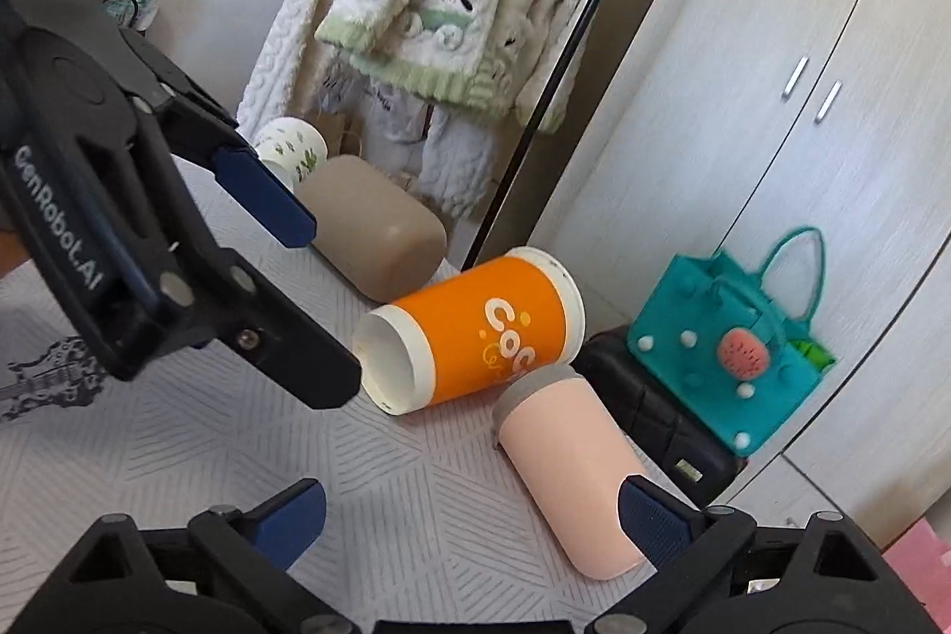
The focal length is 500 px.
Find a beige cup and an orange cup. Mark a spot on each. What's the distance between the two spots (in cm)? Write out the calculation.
Beige cup: pixel (373, 231), depth ~ 31.9 cm
Orange cup: pixel (511, 317), depth ~ 29.0 cm
Difference across the image ~ 10.7 cm
Depth difference = 31.9 - 29.0 = 2.9 cm
Distance = sqrt(difference across the image**2 + depth difference**2) = sqrt(10.7**2 + 2.9**2) = 11.1 cm
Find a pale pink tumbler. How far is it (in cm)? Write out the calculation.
Location: (571, 455)
Opposite edges: (533, 499), (628, 442)
Size in the image = sqrt((628 - 533)**2 + (499 - 442)**2) = 111 px
Physical size ~ 5.9 cm
Distance from the camera = focal length * physical size / size in the image = 500 * 5.9 / 111 = 26.6 cm
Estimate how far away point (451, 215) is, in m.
1.22
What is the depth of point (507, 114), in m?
0.95
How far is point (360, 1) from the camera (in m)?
0.59
